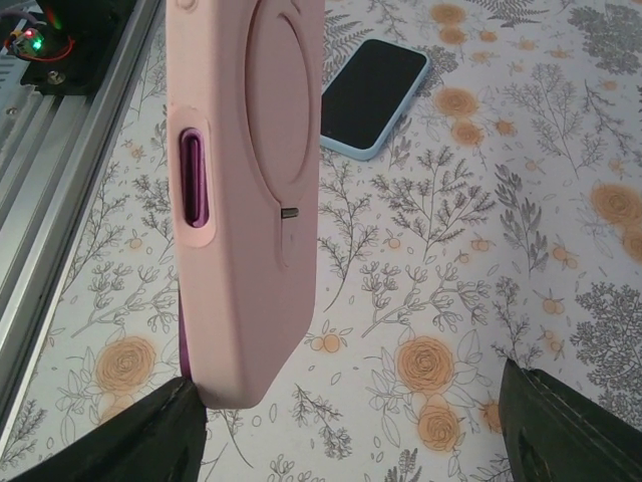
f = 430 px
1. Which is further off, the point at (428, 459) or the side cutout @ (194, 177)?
point at (428, 459)
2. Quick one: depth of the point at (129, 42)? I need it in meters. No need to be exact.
0.47
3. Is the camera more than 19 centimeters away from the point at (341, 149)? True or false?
True
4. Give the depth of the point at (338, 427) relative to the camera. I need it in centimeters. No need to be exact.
27
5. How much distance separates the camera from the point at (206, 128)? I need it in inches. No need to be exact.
3
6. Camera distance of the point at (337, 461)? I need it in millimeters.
261
